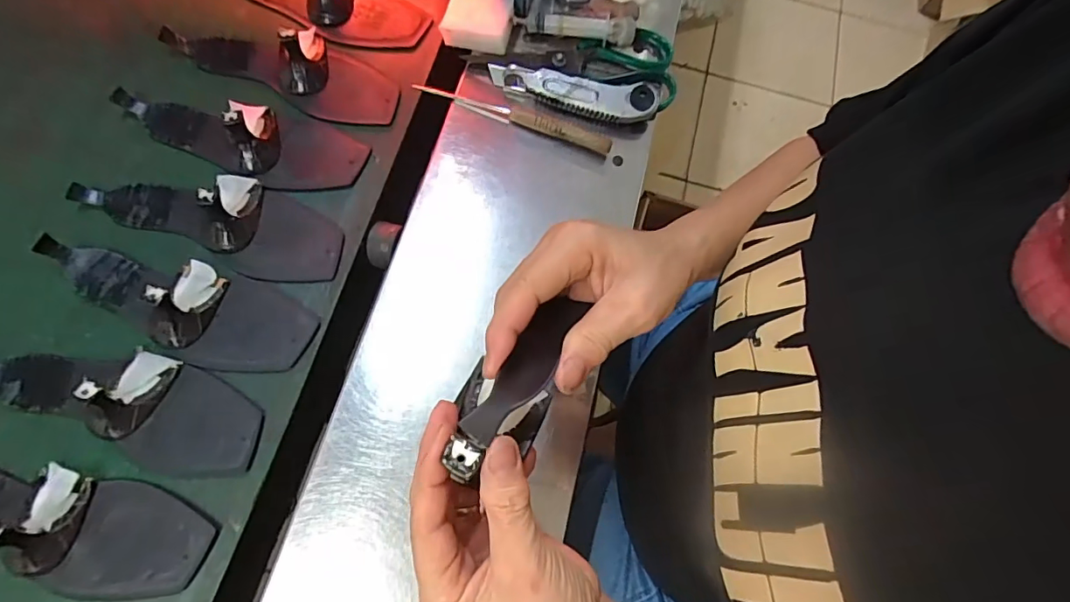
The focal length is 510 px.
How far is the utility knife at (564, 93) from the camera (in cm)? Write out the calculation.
Edge pixels: (490, 78), (661, 100)
Physical span across the view ≈ 16.5 cm
Span in the image = √((661 − 490)² + (100 − 78)²) = 172 px
Depth = focal length × physical span ÷ span in the image = 510 × 16.5 ÷ 172 = 48.9 cm
